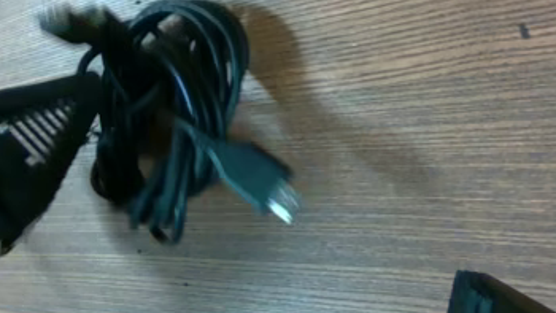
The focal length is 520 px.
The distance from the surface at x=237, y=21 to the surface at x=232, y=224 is 10.7 cm.
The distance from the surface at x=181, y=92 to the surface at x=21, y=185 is 8.7 cm.
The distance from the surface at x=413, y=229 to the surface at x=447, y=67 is 7.2 cm.
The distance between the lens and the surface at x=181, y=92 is 25.4 cm.
